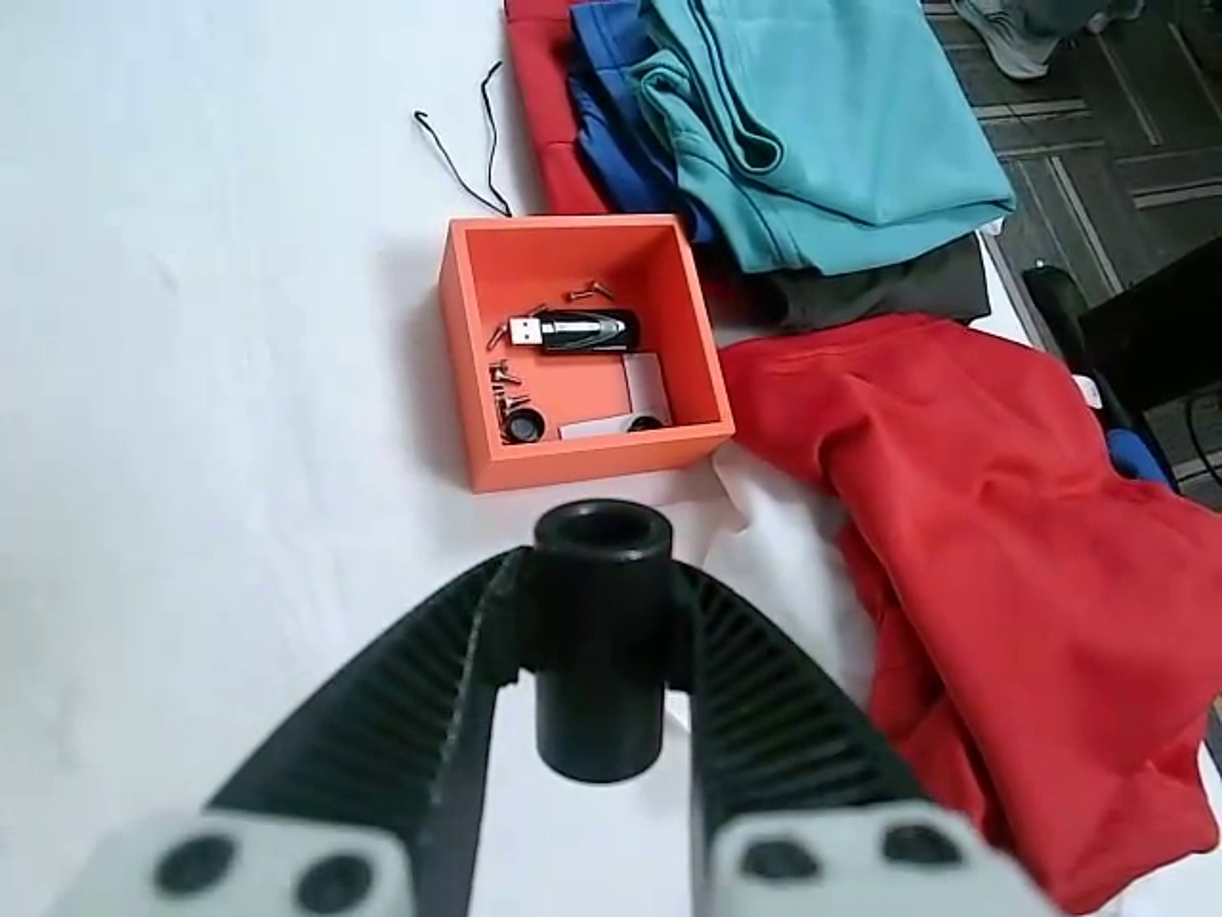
To place the teal cloth near 816,123 at the orange box near 516,266, which direction across the image would it travel, left or right?
=> Left.
Is the orange box near 516,266 less than 5 centimeters in width? Return a boolean.
=> False
